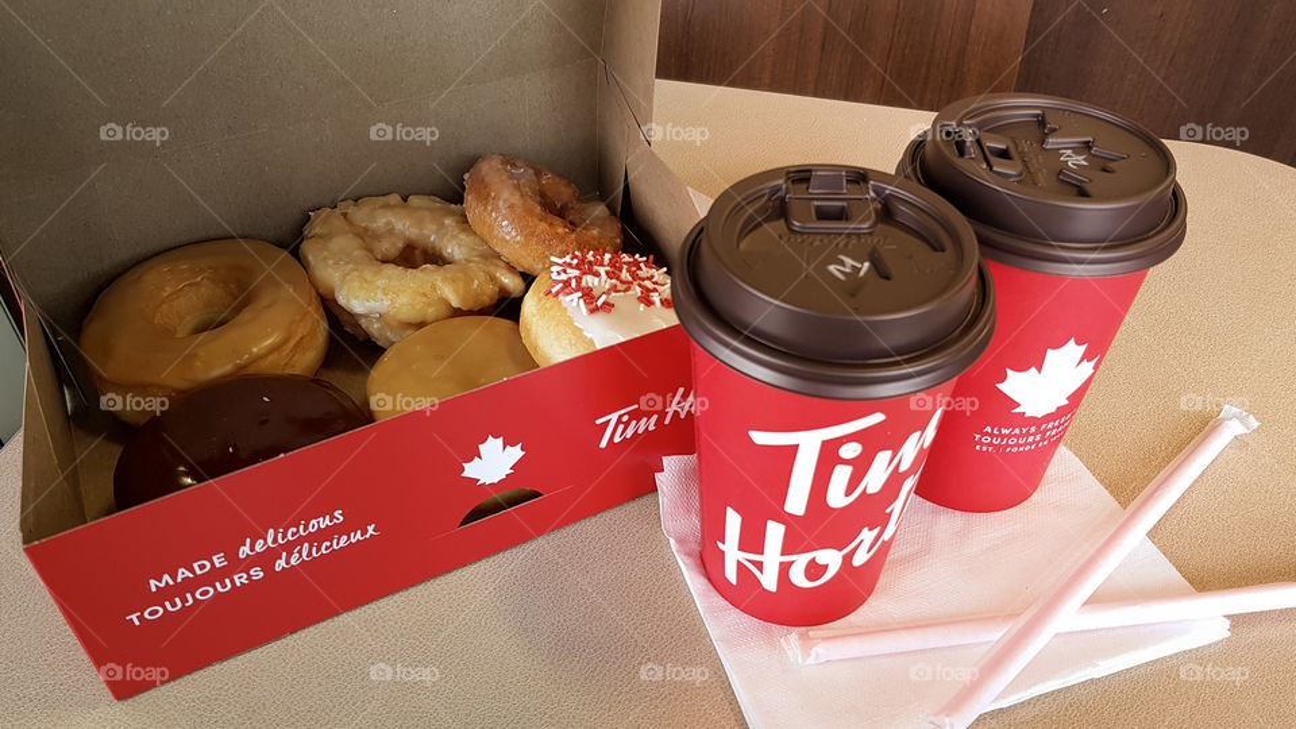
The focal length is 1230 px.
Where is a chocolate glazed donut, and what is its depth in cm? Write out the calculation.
Pixel: (228, 432)
Endpoints: (112, 475), (344, 394)
Apparent size = √((344 - 112)² + (475 - 394)²) = 246 px
Real size ≈ 8.4 cm
Depth = focal length × real size / apparent size = 1230 × 8.4 / 246 = 42.0 cm
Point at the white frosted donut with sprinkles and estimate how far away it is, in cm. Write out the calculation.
Pixel: (594, 304)
Endpoints: (520, 326), (670, 281)
Apparent size = √((670 - 520)² + (326 - 281)²) = 157 px
Real size ≈ 5.8 cm
Depth = focal length × real size / apparent size = 1230 × 5.8 / 157 = 45.4 cm
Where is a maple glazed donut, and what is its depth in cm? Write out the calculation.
Pixel: (200, 323)
Endpoints: (87, 355), (313, 293)
Apparent size = √((313 - 87)² + (355 - 293)²) = 234 px
Real size ≈ 9.4 cm
Depth = focal length × real size / apparent size = 1230 × 9.4 / 234 = 49.4 cm
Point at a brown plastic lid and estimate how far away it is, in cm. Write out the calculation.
Pixel: (834, 284)
Endpoints: (681, 262), (991, 305)
Apparent size = √((991 - 681)² + (305 - 262)²) = 313 px
Real size ≈ 8.6 cm
Depth = focal length × real size / apparent size = 1230 × 8.6 / 313 = 33.8 cm
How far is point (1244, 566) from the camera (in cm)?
43.1
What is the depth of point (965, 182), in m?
0.376
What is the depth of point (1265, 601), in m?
0.405
